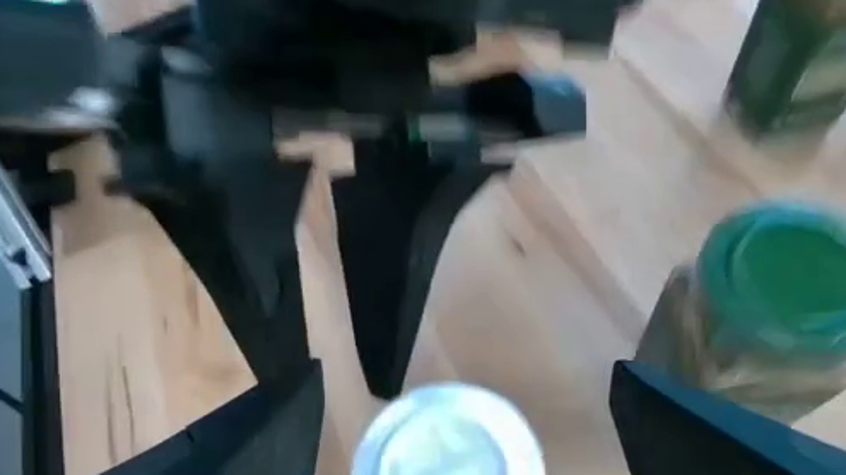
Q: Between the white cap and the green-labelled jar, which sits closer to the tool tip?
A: The white cap.
